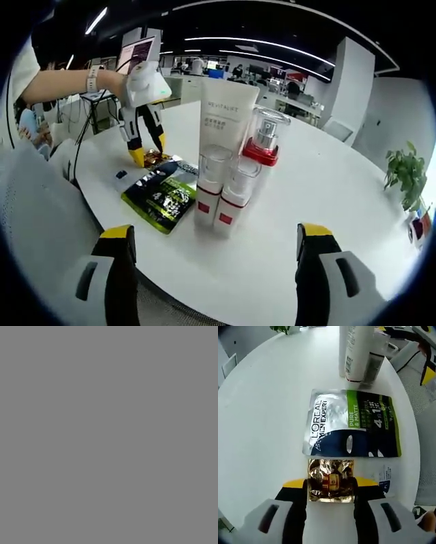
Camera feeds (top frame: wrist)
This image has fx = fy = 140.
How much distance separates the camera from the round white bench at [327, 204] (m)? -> ~0.259 meters.
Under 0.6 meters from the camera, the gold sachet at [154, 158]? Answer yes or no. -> Yes.
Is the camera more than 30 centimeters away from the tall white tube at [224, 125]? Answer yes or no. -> No.
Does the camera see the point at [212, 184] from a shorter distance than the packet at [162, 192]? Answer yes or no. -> Yes.
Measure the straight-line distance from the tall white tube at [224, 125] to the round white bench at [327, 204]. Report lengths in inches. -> ~12.4 inches.
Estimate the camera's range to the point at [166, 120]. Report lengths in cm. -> ~51.5 centimeters.
